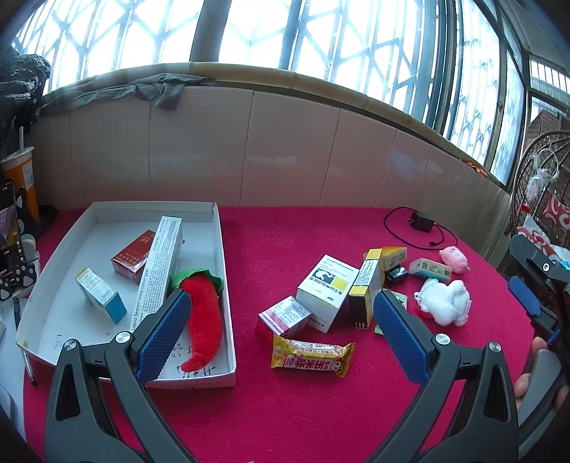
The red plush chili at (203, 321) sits 19 centimetres from the camera.
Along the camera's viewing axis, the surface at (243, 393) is 16 centimetres out.
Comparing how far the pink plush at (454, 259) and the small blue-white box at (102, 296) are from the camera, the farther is the pink plush.
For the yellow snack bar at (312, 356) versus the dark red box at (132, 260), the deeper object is the dark red box.
